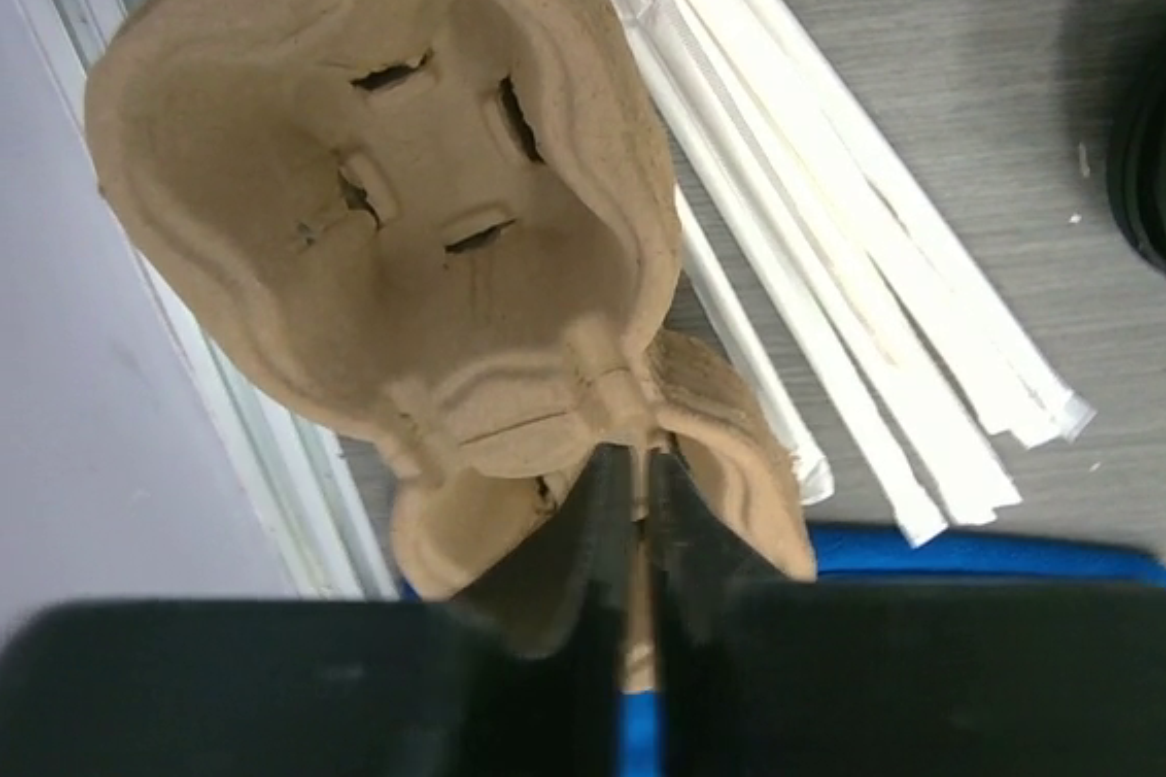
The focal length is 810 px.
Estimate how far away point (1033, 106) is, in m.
0.223
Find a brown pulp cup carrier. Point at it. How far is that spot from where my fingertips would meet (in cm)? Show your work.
Where the fingertips would meet: at (636, 460), depth ≈ 14.9 cm
Brown pulp cup carrier: at (375, 134), depth ≈ 18.8 cm
Ahead = object depth − fingertip depth = 18.8 − 14.9 = 3.9 cm
Right of the fingertips ≈ -6.2 cm
Down from the fingertips ≈ -7.1 cm
Distance = √(ahead² + right² + down²) = √(3.9² + (-6.2)² + (-7.1)²) = 10.2 cm
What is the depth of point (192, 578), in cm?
30.5
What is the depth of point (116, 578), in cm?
26.6
